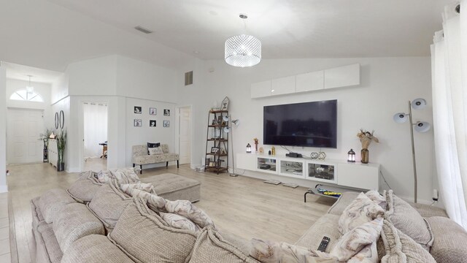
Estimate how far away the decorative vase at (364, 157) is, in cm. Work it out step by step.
Edges: (364, 149), (364, 163)
Physical size across the line of sight ≈ 25.7 cm
Apparent size = 163 - 149 = 14 px
Focal length ≈ 210 px
Distance = focal length · physical size / apparent size = 210 · 25.7 / 14 = 385.5 cm
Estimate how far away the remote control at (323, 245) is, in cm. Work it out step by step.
Edges: (327, 236), (320, 251)
Physical size across the line of sight ≈ 11.3 cm
Apparent size = √((327 - 320)² + (251 - 236)²) = 17 px
Distance = focal length · physical size / apparent size = 210 · 11.3 / 17 = 139.6 cm
